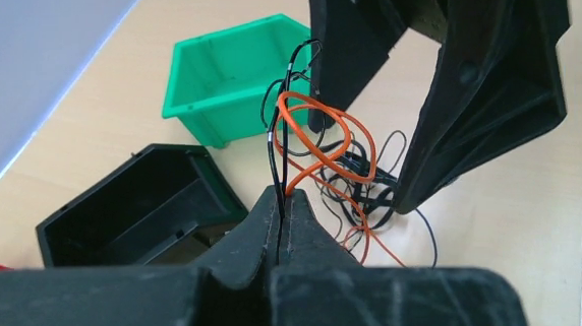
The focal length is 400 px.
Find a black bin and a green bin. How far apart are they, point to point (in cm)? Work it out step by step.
Black bin: pixel (167, 205), depth ≈ 45.5 cm
Green bin: pixel (223, 69), depth ≈ 52.0 cm
Offset in the image plane ≈ 17.7 cm
Depth offset = 52.0 − 45.5 = 6.5 cm
Distance = √(offset in the image plane² + depth offset²) = √(17.7² + 6.5²) = 18.9 cm
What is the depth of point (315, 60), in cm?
20.3
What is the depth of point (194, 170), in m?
0.45
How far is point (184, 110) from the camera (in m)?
0.42
